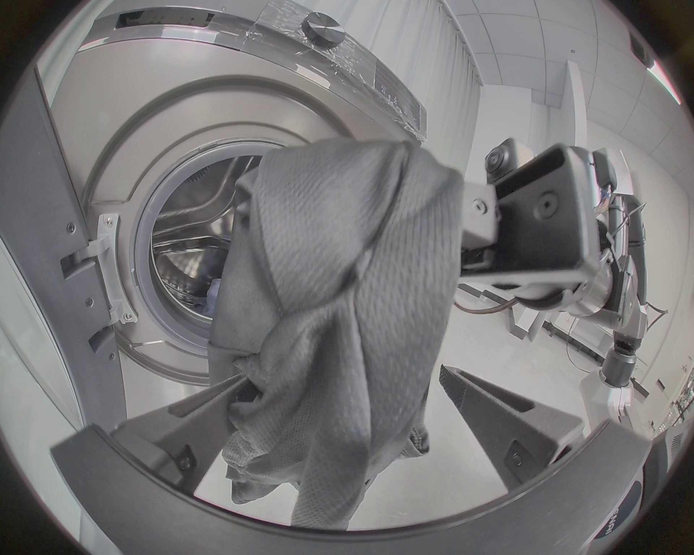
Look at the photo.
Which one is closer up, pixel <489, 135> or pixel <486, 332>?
Pixel <486, 332>
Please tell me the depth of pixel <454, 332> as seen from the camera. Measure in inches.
Approximately 45.9 inches
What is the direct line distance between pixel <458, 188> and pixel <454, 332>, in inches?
Approximately 54.4 inches
